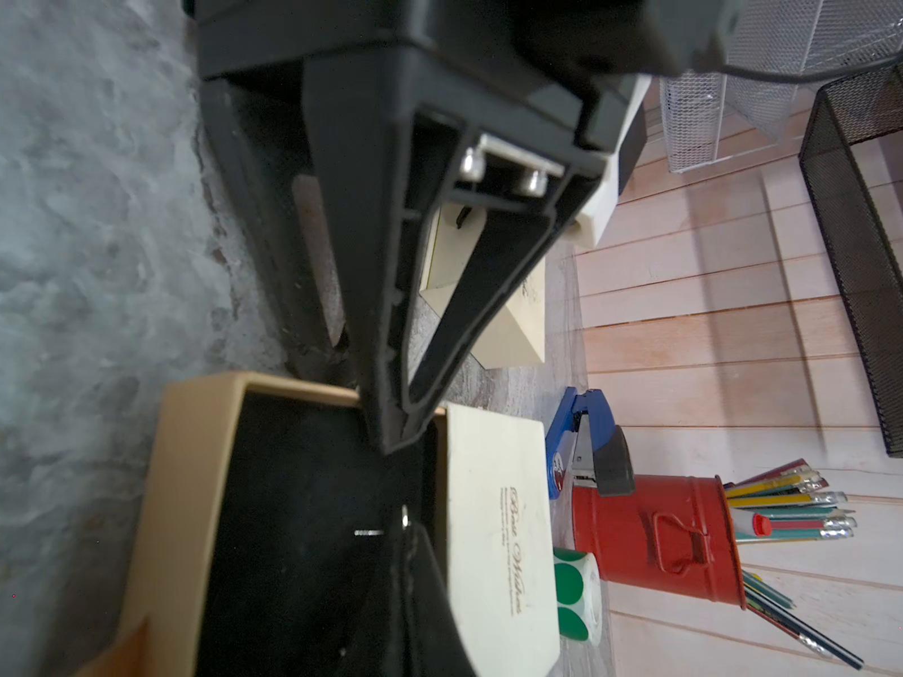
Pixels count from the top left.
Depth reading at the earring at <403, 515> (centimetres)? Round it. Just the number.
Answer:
10
